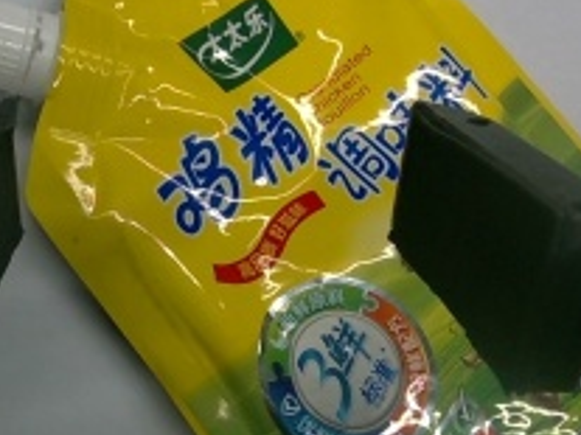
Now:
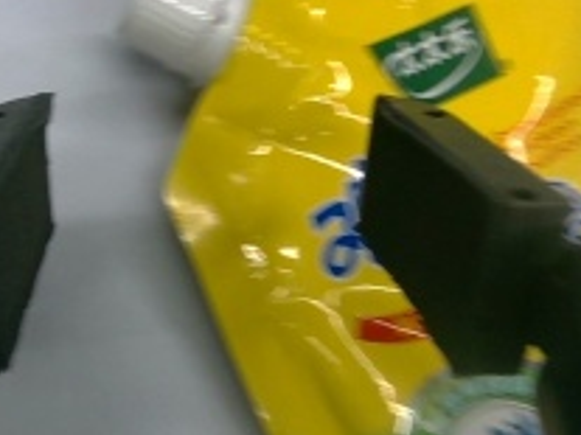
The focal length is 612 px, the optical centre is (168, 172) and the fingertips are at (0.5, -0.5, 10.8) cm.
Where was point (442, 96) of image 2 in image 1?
[247, 73]
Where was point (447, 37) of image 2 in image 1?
[244, 23]
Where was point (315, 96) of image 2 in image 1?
[140, 95]
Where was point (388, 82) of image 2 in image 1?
[204, 70]
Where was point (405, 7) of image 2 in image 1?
[206, 3]
